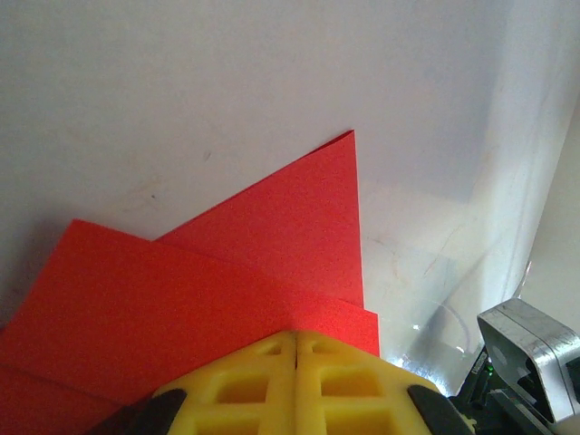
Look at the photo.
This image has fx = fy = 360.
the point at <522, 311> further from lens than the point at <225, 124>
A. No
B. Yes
B
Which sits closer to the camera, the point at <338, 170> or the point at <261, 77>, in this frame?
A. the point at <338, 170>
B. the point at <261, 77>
B
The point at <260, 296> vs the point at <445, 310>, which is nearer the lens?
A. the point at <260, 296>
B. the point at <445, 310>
A
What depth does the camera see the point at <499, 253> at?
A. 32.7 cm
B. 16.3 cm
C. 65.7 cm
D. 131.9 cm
A
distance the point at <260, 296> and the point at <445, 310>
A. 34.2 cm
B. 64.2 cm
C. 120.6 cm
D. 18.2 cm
D
